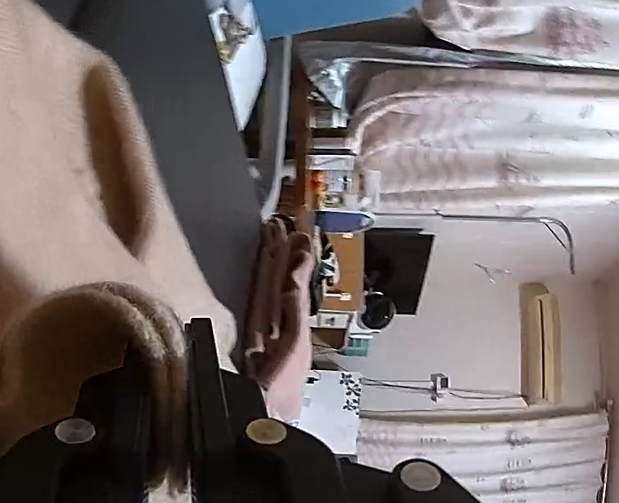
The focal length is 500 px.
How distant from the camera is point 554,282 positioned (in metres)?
3.490

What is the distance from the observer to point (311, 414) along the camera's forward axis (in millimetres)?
3143

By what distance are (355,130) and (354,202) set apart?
0.313 m

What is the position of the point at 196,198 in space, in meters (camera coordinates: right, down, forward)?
(-0.087, -0.041, 0.378)

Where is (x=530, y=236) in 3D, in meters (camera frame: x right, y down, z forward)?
(1.289, -0.052, 2.701)

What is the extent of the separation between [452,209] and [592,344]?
2.190 meters

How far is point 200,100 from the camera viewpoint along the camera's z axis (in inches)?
14.76

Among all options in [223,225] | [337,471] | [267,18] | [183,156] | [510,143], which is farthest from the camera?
[510,143]

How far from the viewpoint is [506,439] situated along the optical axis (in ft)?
10.489

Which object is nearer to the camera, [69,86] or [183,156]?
[69,86]

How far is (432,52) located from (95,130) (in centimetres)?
139.3

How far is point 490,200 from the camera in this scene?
6.569ft

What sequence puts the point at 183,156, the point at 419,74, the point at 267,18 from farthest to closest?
the point at 419,74, the point at 267,18, the point at 183,156

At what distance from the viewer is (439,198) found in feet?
6.672

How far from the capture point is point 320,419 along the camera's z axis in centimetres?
315.2

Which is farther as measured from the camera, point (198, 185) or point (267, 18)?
point (267, 18)

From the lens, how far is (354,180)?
1.744m

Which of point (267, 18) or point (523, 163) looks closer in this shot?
point (267, 18)

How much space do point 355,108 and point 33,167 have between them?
59.94 inches

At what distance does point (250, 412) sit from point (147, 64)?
0.776 ft

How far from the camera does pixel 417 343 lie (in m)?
3.476

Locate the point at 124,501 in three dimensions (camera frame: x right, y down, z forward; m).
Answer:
(-0.025, 0.038, 0.065)

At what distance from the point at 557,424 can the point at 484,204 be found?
7.041 feet
